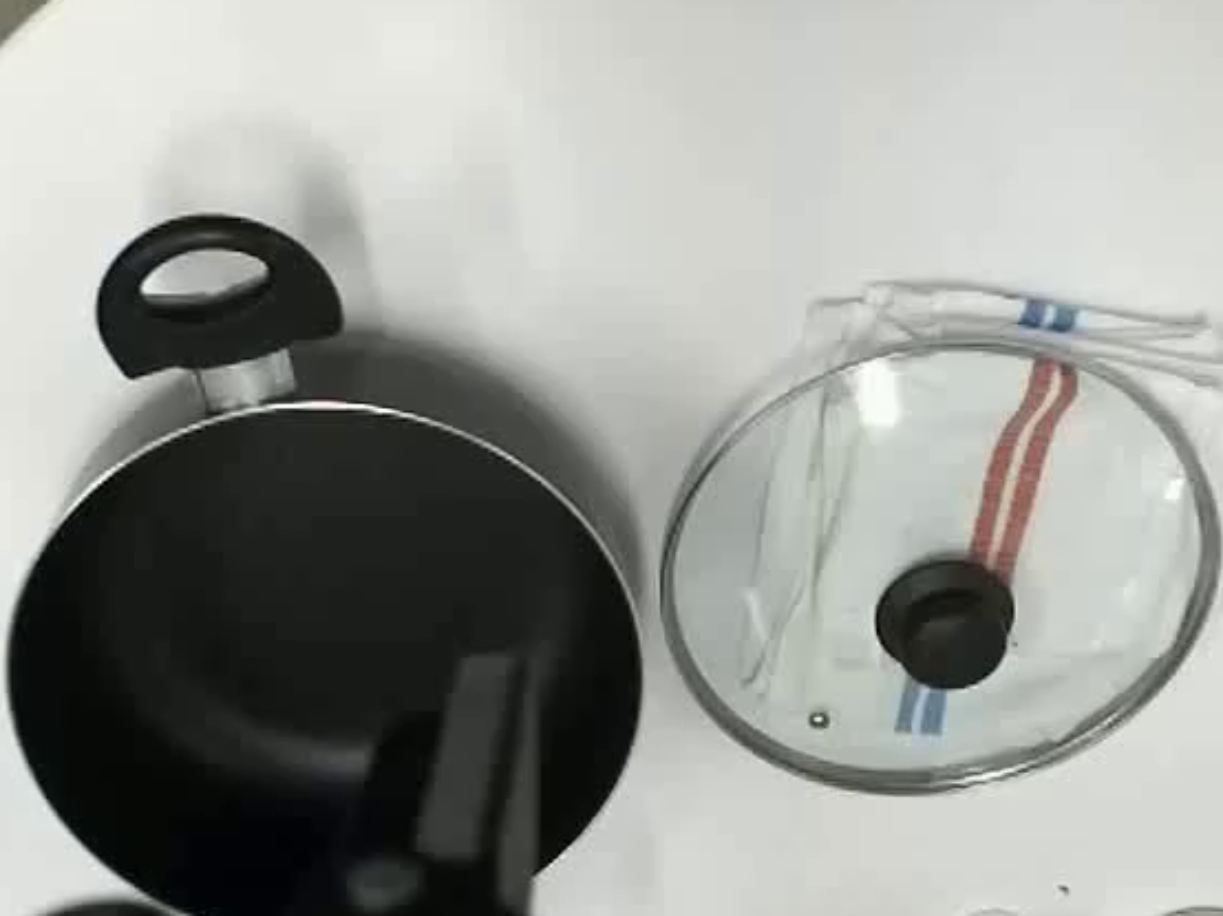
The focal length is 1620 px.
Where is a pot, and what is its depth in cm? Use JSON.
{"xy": [292, 579], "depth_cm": 72.5}
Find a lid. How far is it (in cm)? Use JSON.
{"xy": [1018, 469], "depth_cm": 71.2}
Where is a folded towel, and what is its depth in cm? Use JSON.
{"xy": [875, 321], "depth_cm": 69.2}
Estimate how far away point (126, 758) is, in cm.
70.2
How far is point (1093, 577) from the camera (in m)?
0.742
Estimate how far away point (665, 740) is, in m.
0.781
